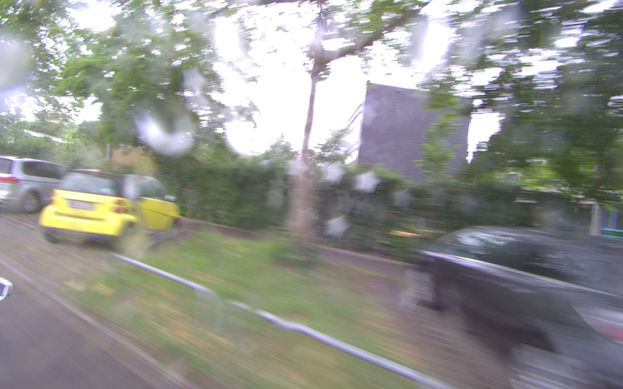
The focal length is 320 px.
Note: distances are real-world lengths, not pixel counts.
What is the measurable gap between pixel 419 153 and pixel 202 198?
23241 millimetres

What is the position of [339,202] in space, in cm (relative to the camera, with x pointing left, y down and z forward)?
(-80, -1, 962)

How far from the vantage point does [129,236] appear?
250 inches

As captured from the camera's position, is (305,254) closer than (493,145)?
Yes

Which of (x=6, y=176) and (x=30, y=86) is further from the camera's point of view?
(x=30, y=86)

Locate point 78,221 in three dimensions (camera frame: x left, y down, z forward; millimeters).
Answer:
(4377, 324, 5982)

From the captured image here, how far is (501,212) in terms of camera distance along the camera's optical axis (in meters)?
7.38

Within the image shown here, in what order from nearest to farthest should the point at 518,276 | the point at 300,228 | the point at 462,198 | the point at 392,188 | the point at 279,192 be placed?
the point at 518,276
the point at 300,228
the point at 462,198
the point at 392,188
the point at 279,192

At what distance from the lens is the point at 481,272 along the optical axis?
3.45 metres

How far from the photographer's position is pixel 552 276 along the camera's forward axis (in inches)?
116

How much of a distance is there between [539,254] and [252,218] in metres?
9.28

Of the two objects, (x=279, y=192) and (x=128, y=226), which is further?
(x=279, y=192)

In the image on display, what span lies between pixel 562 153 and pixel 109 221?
8.02 metres

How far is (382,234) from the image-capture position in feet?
29.7

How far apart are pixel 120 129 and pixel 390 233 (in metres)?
13.1

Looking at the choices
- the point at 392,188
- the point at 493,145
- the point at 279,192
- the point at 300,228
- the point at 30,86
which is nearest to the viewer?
the point at 300,228

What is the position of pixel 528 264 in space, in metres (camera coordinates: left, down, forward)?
(-1.98, 0.54, 2.94)

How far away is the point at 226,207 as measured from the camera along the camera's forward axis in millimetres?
11839

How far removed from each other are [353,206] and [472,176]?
10.9 ft

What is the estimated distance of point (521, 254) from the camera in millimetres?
3108

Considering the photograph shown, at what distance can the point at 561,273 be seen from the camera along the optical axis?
2699mm

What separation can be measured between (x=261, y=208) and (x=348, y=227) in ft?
11.0

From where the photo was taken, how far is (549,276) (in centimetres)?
289
